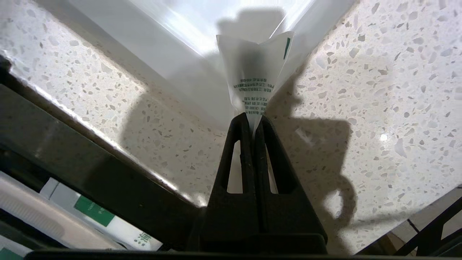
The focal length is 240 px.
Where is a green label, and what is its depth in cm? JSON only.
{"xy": [85, 206], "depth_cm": 16.9}
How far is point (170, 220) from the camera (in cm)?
16.1
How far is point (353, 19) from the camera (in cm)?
12.5
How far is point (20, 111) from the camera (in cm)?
15.0
